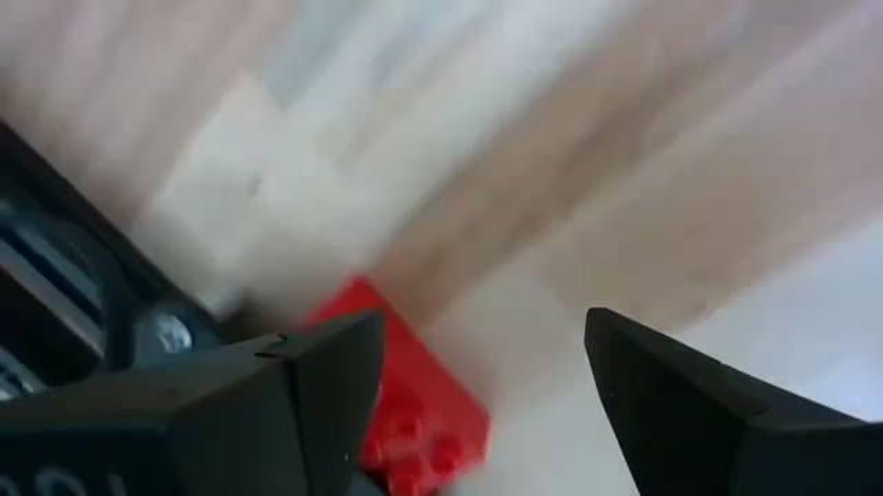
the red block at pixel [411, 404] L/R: Left
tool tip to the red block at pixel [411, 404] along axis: 0.8 centimeters
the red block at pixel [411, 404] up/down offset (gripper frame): Down by 2.9 centimeters
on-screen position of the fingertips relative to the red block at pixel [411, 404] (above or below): Above
